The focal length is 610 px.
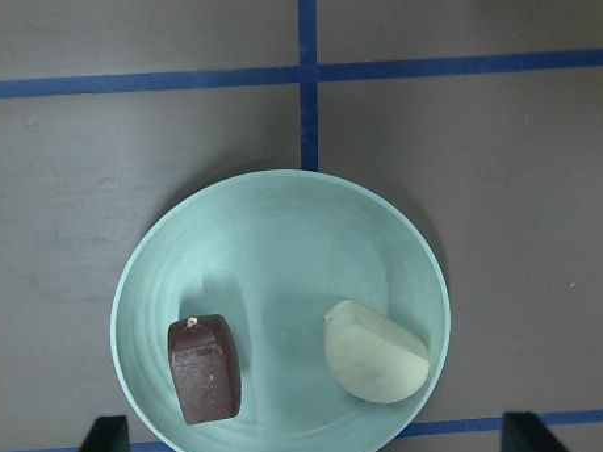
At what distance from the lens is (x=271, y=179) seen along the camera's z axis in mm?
332

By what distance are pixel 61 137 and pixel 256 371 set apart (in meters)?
0.186

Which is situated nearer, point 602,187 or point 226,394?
point 226,394

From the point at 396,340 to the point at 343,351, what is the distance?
0.101ft

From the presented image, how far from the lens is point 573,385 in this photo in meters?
0.417

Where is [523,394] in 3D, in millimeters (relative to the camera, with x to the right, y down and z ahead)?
(146, 112, 416)

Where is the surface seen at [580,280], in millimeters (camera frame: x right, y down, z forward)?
(174, 34, 394)

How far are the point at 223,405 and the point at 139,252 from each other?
0.323ft

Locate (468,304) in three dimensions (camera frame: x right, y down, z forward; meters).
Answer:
(0.105, 0.049, 0.392)

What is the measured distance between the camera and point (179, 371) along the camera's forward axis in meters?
0.337

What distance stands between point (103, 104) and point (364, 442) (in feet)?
0.848

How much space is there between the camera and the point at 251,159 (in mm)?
351

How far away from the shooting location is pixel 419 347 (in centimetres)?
36.3

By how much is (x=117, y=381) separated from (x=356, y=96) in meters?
0.231

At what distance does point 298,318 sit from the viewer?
0.380 metres

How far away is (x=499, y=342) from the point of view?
402 mm

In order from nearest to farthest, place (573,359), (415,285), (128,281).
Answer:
(128,281) < (415,285) < (573,359)

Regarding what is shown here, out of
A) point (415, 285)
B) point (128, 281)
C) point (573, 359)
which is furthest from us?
point (573, 359)

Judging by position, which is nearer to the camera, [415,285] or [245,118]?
[245,118]

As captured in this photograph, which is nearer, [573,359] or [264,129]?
[264,129]

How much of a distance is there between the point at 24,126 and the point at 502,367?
0.331 m

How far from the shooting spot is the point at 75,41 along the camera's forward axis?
1.057ft

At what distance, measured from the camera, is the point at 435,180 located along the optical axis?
0.365 meters
